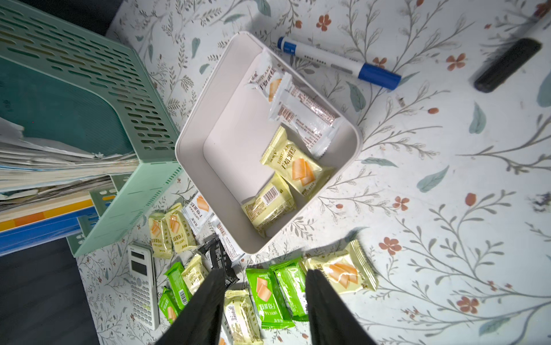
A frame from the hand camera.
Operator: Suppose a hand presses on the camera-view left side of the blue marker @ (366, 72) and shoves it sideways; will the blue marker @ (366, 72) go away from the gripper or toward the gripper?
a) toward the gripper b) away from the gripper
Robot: b)
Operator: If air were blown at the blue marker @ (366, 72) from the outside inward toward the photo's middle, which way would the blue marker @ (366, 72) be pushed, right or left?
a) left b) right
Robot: a)
